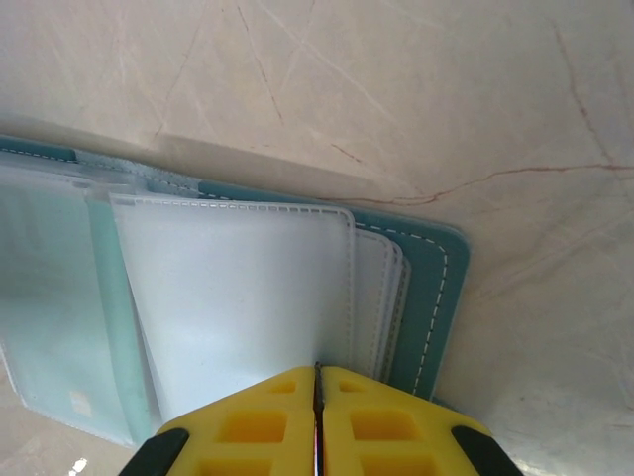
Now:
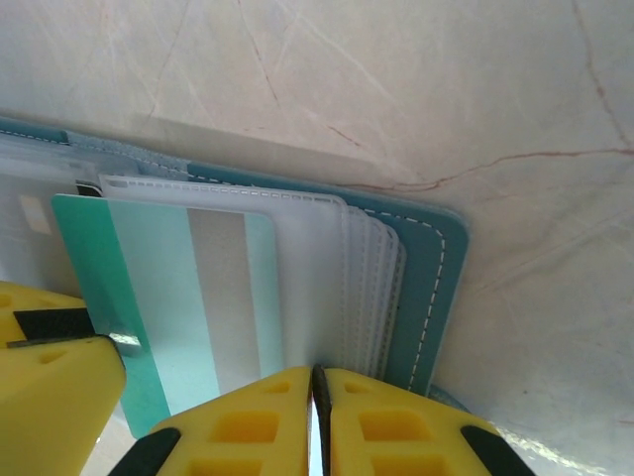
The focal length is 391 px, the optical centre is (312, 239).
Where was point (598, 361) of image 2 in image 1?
[591, 366]
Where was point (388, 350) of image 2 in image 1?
[389, 359]
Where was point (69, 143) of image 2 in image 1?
[77, 161]
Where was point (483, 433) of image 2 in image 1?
on the gripper
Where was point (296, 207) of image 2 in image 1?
[300, 220]
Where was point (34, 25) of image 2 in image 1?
[47, 48]
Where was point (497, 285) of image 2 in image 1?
[493, 293]
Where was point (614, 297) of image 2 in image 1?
[604, 304]
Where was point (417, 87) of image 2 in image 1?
[415, 108]
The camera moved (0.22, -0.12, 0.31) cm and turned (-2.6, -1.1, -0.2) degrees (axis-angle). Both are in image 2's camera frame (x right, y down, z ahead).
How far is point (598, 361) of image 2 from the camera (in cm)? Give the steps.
Match in image 1: (591, 366)
Lens distortion: small
Corrected for the turn = (591, 366) rotated by (2.6, 1.1, 0.2) degrees = (598, 349)
Parallax in y = 349 - 361 = -12 px
Pixels from centre = 349 - 239 = 110 px
Depth = (focal length × move down - pixels from centre × move ahead) / parallax = (391 × (-0.12) - 110 × 0.31) / (-12) = (-46.92 - 34.1) / (-12) = -81.02 / (-12) = 6.8 cm
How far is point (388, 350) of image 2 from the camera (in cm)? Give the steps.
Match in image 1: (389, 359)
Lens distortion: small
Corrected for the turn = (389, 359) rotated by (2.6, 1.1, 0.2) degrees = (395, 341)
Parallax in y = 341 - 350 = -9 px, too small to triangulate
Depth ≈ 8.2 cm
